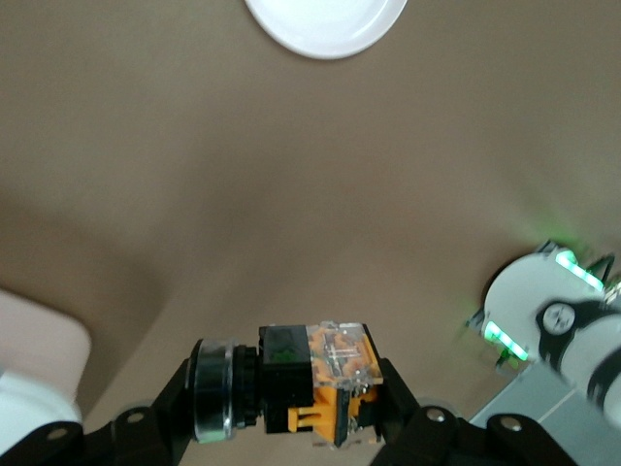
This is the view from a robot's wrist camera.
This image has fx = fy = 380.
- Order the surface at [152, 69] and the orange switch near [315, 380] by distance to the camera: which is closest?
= orange switch near [315, 380]
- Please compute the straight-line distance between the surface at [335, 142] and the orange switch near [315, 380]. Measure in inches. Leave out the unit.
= 14.7
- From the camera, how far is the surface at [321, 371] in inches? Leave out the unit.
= 4.9
